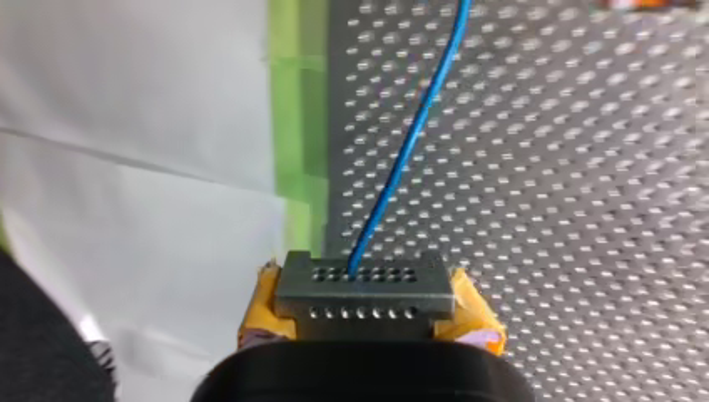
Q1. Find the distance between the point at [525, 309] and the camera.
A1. 443 mm

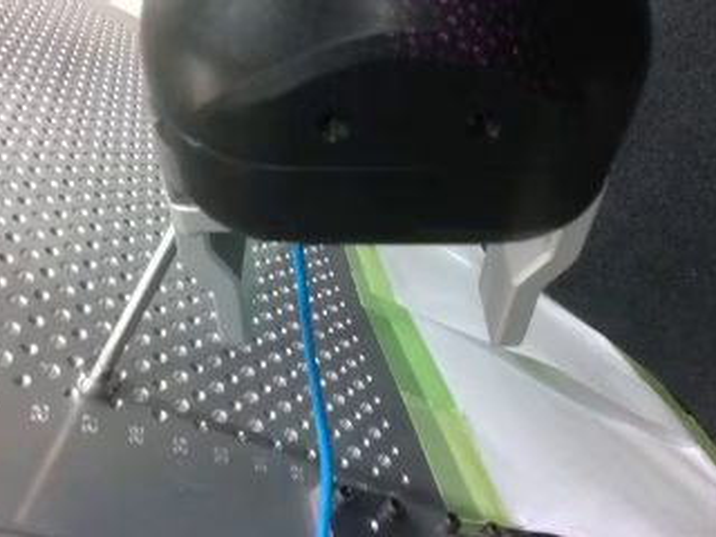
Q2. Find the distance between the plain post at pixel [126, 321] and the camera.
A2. 278 mm

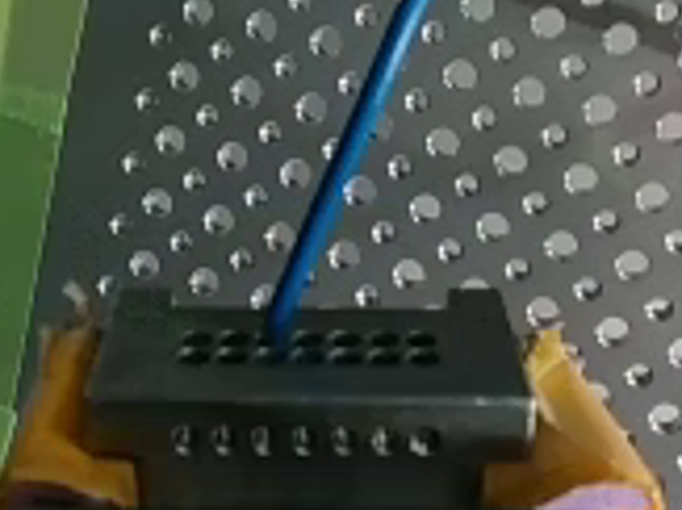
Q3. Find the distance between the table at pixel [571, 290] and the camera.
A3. 362 mm

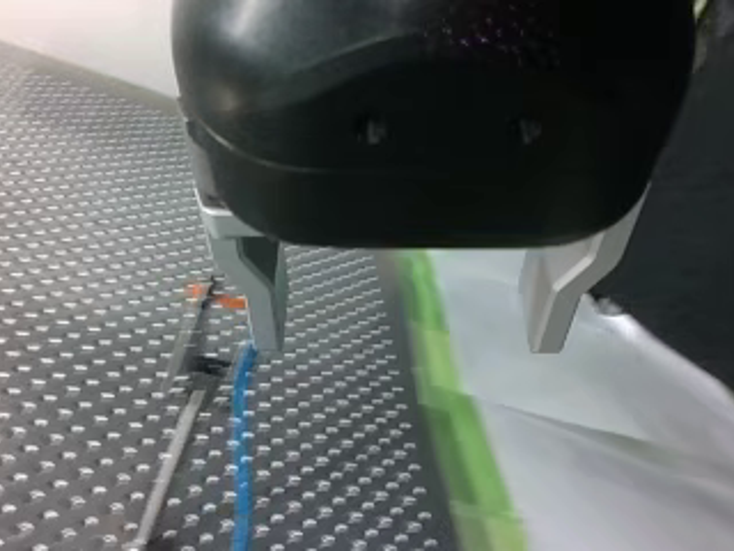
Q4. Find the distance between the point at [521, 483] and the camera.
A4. 511 mm

